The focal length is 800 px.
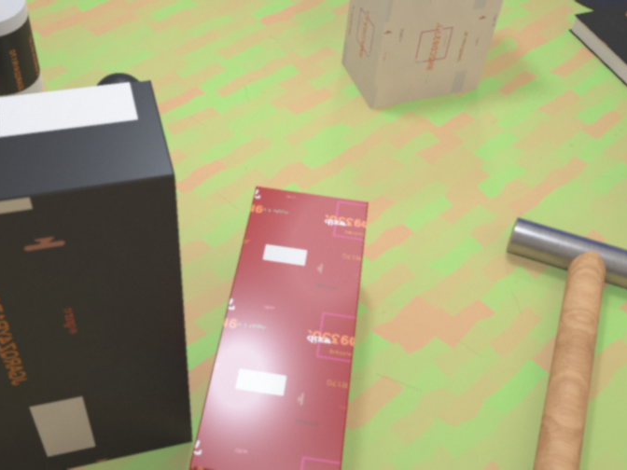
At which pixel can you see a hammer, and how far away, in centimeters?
[579,324], 51.2 centimeters

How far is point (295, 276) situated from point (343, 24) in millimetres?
376

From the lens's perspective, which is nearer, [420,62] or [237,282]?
[237,282]

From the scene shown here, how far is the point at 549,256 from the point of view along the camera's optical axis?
56.2cm

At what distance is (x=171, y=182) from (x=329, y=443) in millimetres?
163

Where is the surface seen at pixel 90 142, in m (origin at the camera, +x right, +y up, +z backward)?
(-0.087, 0.036, -0.308)

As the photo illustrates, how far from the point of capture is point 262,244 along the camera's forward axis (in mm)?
472

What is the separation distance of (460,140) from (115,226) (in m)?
0.409

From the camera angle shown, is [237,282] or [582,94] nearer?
[237,282]

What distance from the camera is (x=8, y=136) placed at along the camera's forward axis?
1.006 ft

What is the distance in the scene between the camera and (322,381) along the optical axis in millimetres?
413

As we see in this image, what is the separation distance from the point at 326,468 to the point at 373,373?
12.9 centimetres

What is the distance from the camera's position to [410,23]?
0.623m

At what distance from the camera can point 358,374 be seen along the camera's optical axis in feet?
1.652

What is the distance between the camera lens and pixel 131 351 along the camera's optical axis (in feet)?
1.238

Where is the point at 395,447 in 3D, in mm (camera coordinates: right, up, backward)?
(48, -126, -473)

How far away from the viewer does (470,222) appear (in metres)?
0.600

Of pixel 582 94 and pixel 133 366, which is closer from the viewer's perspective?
pixel 133 366
